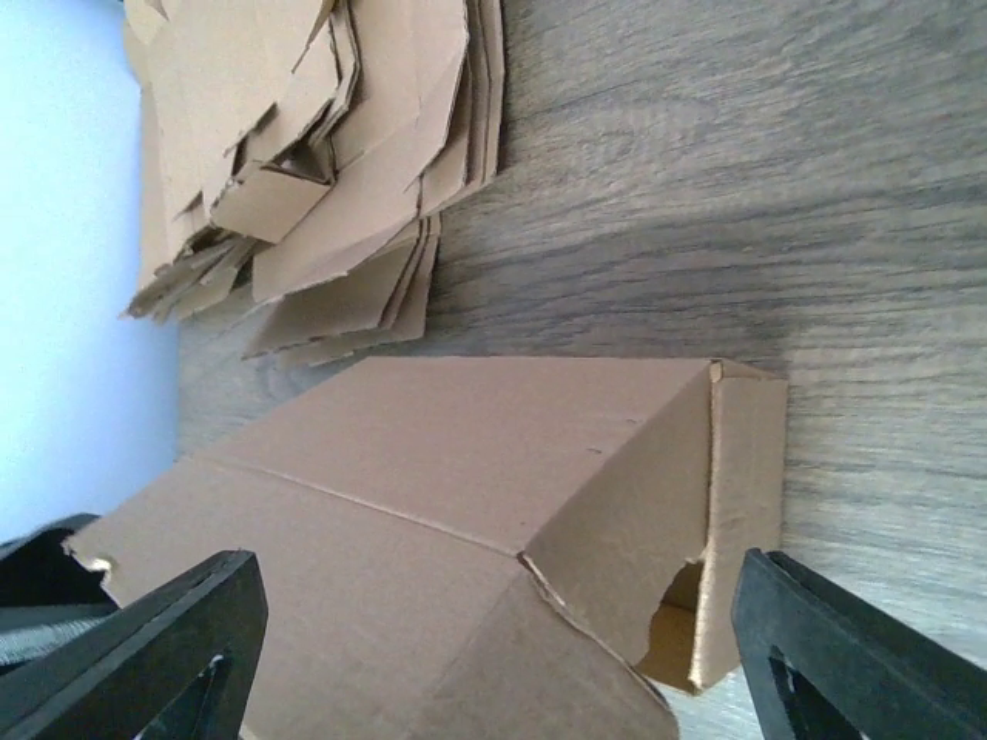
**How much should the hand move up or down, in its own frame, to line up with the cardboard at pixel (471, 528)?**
down 0.021 m

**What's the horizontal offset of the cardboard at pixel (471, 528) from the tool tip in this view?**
left 0.007 m

